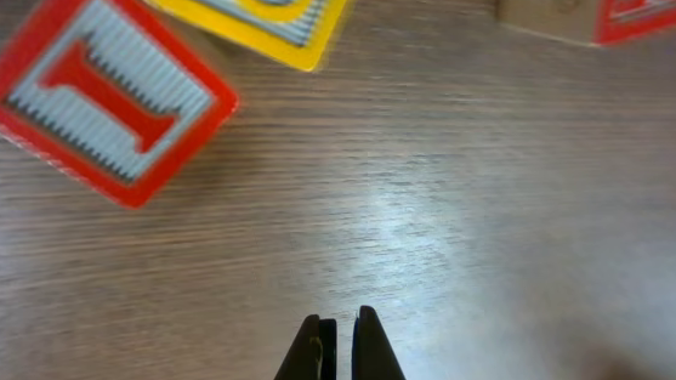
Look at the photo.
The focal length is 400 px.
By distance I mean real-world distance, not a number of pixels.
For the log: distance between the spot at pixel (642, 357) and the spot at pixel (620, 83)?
about 20.4 cm
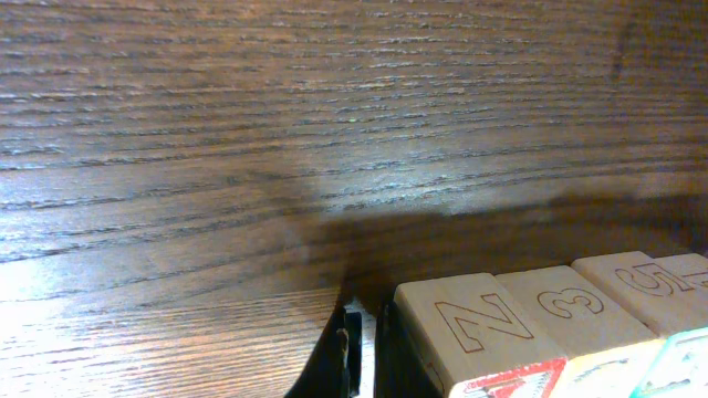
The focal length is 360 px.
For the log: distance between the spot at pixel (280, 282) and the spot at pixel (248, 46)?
about 5.2 cm
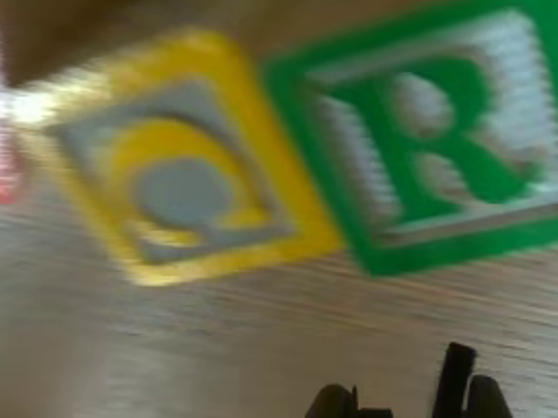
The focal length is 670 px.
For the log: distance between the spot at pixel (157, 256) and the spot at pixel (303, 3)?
about 3.7 cm
